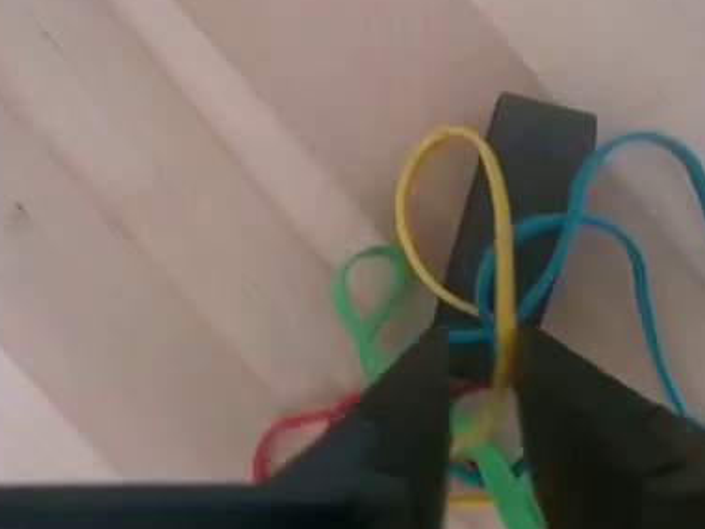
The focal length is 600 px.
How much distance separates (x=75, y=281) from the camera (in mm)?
147

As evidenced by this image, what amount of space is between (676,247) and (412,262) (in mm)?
52

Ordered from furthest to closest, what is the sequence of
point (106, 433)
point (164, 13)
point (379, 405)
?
point (106, 433)
point (164, 13)
point (379, 405)

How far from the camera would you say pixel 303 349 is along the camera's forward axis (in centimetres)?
13.6

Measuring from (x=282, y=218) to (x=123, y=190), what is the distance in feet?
0.122

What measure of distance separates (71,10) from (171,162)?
38mm

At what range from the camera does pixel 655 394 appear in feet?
0.390

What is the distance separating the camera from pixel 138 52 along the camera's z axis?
0.132 metres

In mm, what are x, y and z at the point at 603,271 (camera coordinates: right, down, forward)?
(51, 1, 117)

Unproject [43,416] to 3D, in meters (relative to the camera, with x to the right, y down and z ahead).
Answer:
(-0.075, 0.037, 0.157)

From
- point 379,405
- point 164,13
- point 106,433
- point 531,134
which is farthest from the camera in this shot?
point 106,433

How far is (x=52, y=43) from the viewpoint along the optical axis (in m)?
0.136

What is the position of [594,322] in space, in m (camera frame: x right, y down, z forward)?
(0.050, 0.012, 0.119)

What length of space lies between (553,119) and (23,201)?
0.391ft

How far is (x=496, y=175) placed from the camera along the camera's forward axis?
0.334 ft

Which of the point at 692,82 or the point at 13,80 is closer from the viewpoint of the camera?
the point at 692,82

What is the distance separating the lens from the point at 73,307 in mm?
149

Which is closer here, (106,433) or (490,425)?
(490,425)

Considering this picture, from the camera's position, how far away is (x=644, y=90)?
108 millimetres

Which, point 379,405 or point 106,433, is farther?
point 106,433

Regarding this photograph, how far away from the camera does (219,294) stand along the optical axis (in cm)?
13.9

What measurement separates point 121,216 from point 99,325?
0.027 meters
